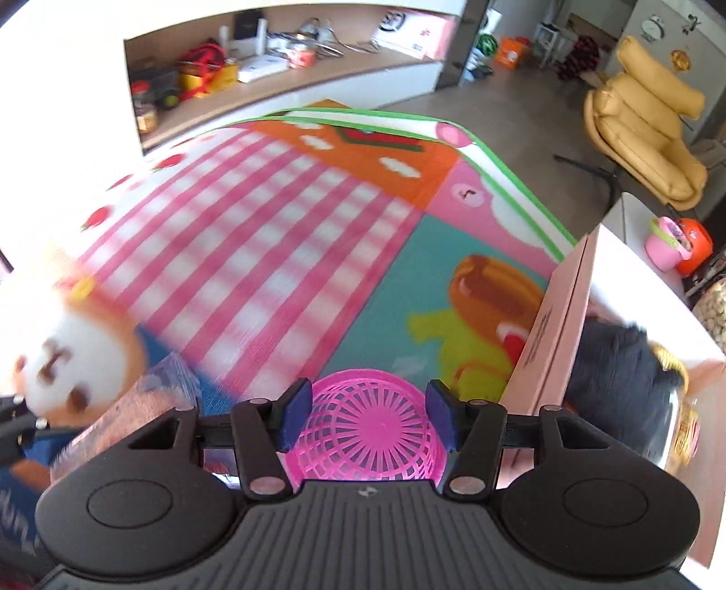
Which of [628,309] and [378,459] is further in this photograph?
[628,309]

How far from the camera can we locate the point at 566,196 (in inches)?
55.60

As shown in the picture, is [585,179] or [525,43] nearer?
[585,179]

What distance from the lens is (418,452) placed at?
0.408 feet

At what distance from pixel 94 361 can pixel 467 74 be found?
2.739 meters

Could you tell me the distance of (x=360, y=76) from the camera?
1.163 metres

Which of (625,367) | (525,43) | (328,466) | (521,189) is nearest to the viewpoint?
(328,466)

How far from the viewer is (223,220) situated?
8.52 inches

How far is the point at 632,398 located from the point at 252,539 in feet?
0.623

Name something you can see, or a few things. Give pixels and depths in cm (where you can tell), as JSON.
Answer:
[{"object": "pink box", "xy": [558, 318], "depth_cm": 17.7}, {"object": "pink plastic mesh strainer", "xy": [368, 431]}]

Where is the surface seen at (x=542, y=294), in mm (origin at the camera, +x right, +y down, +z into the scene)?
(138, -10, 244)

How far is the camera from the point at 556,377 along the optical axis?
0.438ft

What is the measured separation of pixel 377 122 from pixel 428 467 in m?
0.340

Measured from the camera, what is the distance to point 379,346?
0.636 feet

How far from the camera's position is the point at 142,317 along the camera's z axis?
169mm

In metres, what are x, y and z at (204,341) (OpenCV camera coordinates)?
(-0.091, 0.020, 0.173)

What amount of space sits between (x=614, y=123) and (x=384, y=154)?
1.516m

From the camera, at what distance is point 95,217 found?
0.201m
